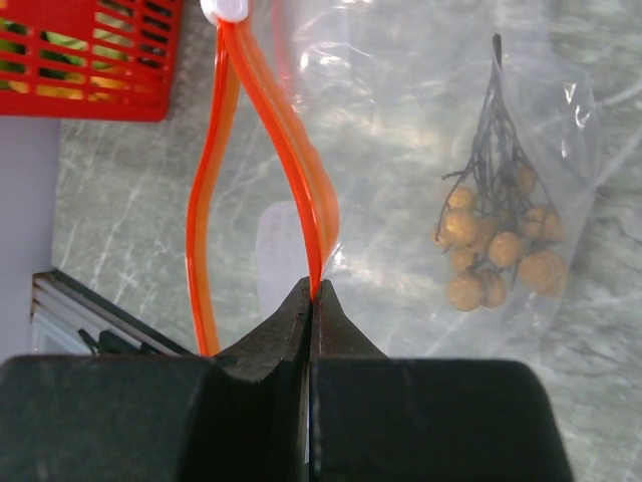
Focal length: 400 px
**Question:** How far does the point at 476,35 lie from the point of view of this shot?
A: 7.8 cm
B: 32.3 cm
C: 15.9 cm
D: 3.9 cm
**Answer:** B

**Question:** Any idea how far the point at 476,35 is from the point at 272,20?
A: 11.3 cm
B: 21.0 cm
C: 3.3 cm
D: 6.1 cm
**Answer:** B

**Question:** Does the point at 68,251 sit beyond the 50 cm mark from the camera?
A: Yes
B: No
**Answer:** A

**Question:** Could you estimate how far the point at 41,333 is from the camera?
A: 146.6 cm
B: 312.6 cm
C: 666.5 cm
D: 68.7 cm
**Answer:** D

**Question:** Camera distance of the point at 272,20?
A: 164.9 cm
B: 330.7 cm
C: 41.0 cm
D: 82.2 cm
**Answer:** C

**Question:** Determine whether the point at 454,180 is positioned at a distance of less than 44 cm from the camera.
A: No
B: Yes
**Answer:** B

